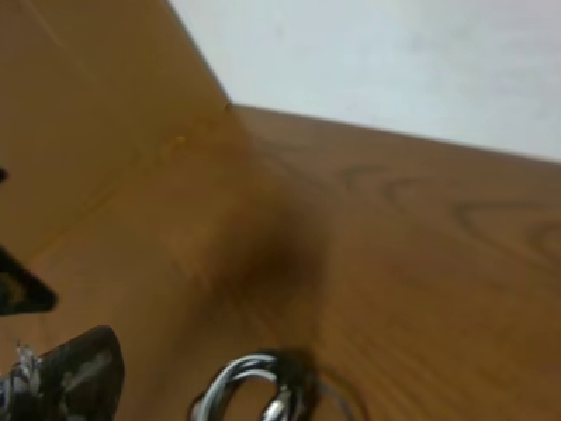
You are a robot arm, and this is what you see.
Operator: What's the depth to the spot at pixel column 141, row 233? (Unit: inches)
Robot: Depth: 32.9 inches.
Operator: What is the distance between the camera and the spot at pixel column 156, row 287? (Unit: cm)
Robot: The depth is 68.2 centimeters.
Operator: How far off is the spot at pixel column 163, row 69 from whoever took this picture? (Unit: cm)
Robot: Around 104.3 centimeters.
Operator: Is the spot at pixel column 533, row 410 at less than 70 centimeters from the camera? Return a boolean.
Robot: True
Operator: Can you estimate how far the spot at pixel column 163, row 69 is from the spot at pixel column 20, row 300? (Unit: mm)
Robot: About 739 millimeters, straight-line.
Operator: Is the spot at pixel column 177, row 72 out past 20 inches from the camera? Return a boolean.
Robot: True
